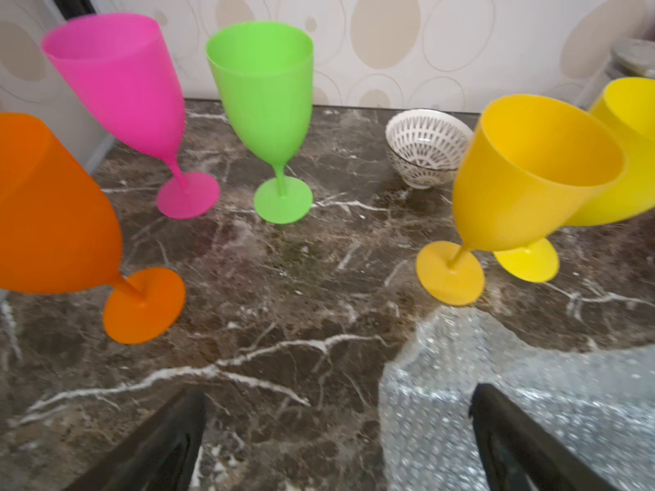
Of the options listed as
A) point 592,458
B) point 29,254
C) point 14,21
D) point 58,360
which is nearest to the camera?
point 29,254

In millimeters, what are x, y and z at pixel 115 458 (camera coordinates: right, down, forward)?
(-50, 47, 66)

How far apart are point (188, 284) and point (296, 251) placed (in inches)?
4.56

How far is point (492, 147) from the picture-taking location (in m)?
0.16

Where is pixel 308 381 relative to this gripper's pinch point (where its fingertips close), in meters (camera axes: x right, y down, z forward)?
(-0.020, 0.062, 0.147)

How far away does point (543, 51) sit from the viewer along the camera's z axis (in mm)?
422

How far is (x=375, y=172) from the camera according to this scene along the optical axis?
1.252ft

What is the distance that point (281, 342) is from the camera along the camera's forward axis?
26.0 cm

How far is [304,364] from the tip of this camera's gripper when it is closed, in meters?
0.17

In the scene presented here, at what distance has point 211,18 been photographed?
0.41 metres

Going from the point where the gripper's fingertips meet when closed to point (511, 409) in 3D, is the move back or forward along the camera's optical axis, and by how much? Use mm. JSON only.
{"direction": "back", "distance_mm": 18}

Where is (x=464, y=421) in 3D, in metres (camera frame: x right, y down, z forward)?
(0.115, 0.137, 0.226)

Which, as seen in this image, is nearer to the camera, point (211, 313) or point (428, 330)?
point (428, 330)

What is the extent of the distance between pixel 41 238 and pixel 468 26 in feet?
1.77

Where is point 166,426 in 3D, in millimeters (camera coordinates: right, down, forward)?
(-44, 47, 77)

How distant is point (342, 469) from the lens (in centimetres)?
21.0

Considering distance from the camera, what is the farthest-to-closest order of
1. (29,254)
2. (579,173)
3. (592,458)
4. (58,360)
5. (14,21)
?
1. (14,21)
2. (58,360)
3. (592,458)
4. (579,173)
5. (29,254)

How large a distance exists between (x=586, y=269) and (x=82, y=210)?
0.47 meters

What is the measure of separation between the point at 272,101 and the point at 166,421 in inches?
7.81

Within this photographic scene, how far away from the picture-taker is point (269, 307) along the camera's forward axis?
10.95 inches

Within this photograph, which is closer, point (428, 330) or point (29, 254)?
point (29, 254)

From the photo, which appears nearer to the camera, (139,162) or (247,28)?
(247,28)

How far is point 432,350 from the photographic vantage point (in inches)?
8.70

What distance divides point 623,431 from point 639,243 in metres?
0.22

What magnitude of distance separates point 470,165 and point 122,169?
0.42 meters

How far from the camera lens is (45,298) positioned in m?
0.28

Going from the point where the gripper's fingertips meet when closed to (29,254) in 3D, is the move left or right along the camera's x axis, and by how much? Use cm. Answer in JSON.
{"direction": "left", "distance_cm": 16.4}
